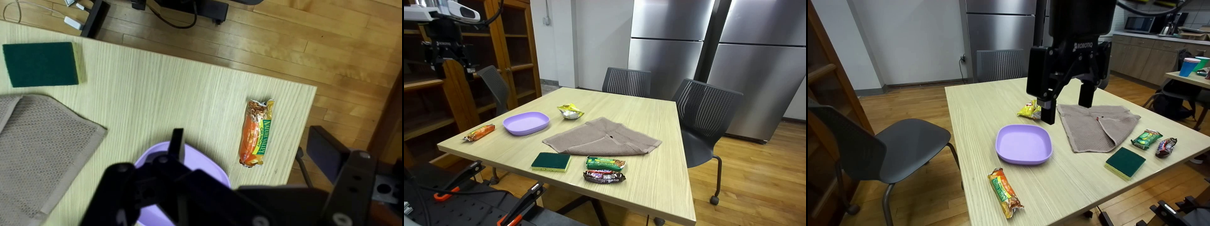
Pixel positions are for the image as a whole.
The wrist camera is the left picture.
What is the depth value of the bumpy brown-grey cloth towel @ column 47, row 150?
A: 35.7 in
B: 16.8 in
B
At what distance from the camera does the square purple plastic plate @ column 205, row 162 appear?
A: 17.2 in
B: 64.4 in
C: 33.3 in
A
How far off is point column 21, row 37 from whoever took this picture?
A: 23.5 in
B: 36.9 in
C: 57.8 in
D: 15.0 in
D
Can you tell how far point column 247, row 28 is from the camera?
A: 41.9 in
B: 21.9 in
A
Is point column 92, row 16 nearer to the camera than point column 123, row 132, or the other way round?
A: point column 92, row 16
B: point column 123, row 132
B
